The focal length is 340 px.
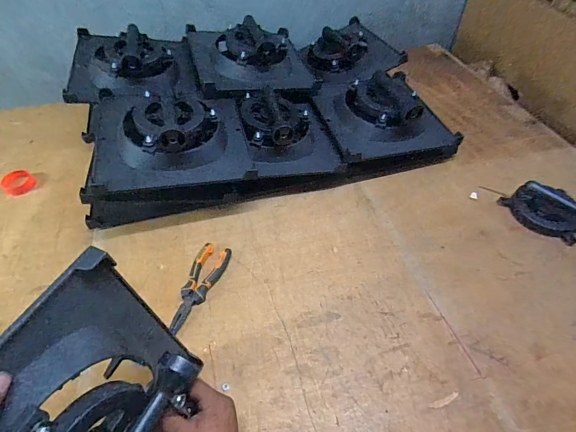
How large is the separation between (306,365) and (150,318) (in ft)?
0.875

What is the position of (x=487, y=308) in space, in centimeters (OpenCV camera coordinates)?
(36.7, 17.0, 63.3)

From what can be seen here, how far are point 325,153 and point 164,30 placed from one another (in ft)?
2.112

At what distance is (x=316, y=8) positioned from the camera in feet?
3.542

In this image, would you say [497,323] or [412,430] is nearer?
[412,430]

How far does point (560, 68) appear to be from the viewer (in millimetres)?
951

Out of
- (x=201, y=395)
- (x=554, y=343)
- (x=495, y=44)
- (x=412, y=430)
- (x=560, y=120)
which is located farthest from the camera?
(x=495, y=44)

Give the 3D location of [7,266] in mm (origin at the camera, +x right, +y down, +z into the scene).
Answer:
(-564, 101, 669)

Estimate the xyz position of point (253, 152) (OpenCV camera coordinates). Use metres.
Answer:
(-0.075, -0.134, 0.720)

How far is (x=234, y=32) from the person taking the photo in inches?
33.57

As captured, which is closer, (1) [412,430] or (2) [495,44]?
(1) [412,430]

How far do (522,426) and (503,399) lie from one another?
0.125 ft

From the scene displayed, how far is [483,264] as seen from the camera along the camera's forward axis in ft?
2.254

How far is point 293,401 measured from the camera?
1.725ft

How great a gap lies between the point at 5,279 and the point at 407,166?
89.3 cm

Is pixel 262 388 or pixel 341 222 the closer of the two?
pixel 262 388

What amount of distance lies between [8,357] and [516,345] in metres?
0.704

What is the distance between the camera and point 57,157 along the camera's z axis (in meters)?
0.875

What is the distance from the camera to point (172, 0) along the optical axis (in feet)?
3.105

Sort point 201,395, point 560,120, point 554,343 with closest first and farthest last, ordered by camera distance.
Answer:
point 201,395 < point 554,343 < point 560,120

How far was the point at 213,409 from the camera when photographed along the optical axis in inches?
15.55

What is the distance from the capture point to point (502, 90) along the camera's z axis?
112.8 cm

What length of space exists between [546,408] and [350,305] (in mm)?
329
